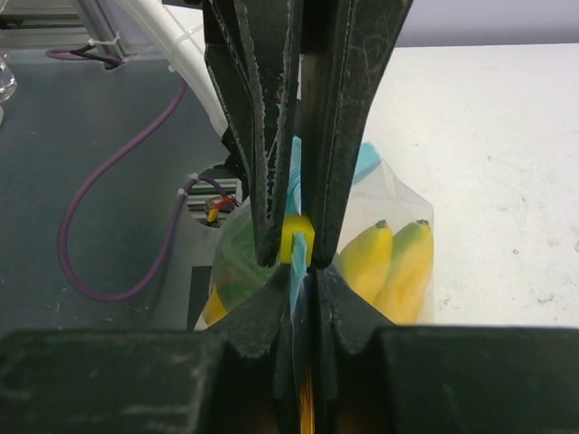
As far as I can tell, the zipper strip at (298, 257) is 3.9 inches from the camera.
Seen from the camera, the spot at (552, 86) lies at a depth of 22.2 inches.
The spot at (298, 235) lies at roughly 3.8 inches from the camera.
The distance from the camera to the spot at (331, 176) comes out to 3.6 inches.
